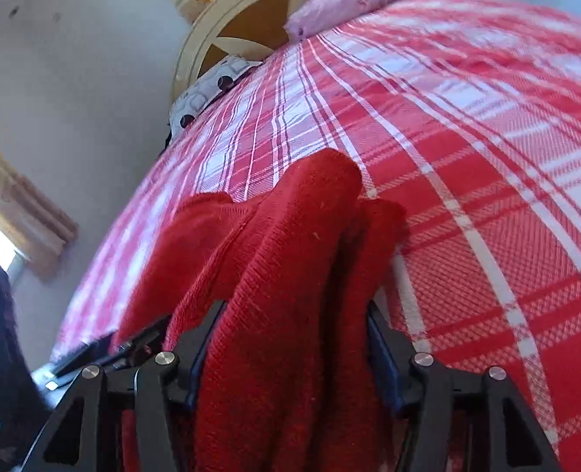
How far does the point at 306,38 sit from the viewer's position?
0.957 metres

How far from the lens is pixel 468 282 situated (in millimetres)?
96

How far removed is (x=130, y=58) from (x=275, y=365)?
2.188 metres

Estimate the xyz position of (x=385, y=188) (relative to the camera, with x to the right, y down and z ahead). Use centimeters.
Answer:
(6.2, -3.1, 16.5)

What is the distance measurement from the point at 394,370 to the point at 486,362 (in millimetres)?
41

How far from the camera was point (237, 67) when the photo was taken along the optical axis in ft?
3.759

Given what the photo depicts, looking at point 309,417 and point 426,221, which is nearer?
point 309,417

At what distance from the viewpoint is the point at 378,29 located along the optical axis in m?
0.510

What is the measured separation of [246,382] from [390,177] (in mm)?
151

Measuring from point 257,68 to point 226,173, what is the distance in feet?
3.420

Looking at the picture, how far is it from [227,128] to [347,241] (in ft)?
1.806

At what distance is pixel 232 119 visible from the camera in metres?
0.623

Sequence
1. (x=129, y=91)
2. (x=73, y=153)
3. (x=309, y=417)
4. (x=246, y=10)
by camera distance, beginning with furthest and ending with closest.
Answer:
1. (x=129, y=91)
2. (x=73, y=153)
3. (x=246, y=10)
4. (x=309, y=417)

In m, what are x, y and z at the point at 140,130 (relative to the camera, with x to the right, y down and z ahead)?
(-1.207, -0.848, 1.793)

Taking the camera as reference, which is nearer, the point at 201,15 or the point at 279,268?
the point at 279,268

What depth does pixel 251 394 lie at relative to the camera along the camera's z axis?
0.074 m

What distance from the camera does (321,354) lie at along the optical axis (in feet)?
0.308

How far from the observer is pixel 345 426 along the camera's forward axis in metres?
0.080

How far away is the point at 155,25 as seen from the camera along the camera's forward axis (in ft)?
3.958

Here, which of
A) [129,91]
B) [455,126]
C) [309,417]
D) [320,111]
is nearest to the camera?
[309,417]

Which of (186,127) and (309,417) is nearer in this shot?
(309,417)

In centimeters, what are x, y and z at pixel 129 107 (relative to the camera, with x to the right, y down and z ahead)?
(-126.8, -100.9, 165.6)

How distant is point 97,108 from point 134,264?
209.4cm
